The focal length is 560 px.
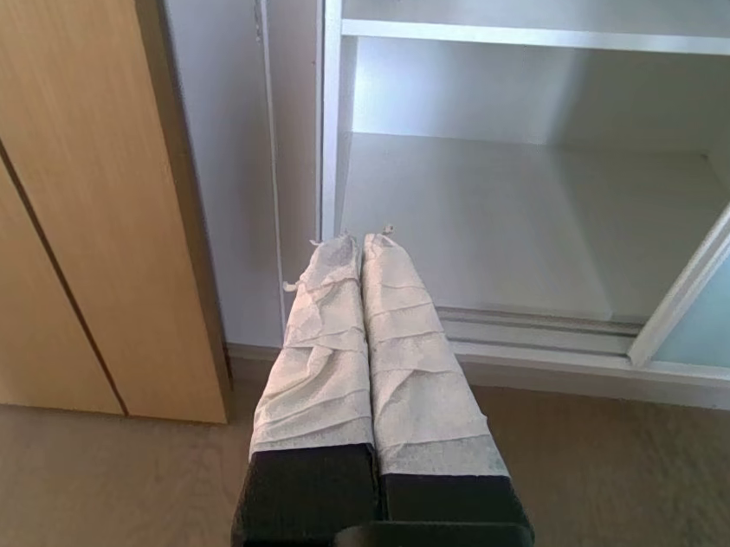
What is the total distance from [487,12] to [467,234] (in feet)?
1.558

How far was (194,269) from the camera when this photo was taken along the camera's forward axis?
0.571 meters

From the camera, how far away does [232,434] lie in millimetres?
820

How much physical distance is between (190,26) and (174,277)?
0.801ft

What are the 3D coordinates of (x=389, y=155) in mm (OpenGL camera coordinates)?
(48, 255, -1248)

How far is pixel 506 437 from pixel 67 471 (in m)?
0.645

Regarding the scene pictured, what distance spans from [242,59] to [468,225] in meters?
0.656

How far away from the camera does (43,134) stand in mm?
449

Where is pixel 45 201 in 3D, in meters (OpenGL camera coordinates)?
(-0.301, 0.068, -0.501)

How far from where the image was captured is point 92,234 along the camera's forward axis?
20.96 inches

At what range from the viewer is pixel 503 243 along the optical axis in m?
1.063

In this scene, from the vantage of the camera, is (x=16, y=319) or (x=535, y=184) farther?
(x=535, y=184)

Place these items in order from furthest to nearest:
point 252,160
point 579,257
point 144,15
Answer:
point 579,257 > point 252,160 > point 144,15

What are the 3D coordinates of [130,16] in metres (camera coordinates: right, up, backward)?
(-0.163, 0.179, -0.378)

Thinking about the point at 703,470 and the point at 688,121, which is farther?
the point at 688,121

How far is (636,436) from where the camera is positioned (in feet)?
2.938

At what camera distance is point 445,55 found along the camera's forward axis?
3.842 ft

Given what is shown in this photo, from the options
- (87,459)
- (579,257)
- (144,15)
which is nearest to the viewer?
(144,15)

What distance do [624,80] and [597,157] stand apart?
0.163 m

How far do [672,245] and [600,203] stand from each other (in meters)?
0.150

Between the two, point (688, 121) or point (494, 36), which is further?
point (688, 121)

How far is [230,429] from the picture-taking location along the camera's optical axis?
32.53 inches

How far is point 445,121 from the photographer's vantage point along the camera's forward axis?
4.186ft
